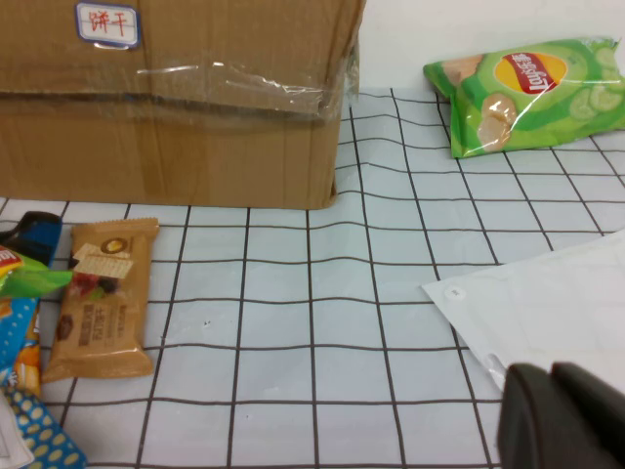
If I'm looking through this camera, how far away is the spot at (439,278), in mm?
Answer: ~438 mm.
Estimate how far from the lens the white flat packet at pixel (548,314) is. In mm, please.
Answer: ~418 mm.
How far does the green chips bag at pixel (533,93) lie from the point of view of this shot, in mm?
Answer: ~540 mm.
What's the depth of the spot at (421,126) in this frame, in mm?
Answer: ~587 mm.
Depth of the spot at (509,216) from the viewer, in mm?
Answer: ~497 mm.
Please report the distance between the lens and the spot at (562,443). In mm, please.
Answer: ~84 mm.
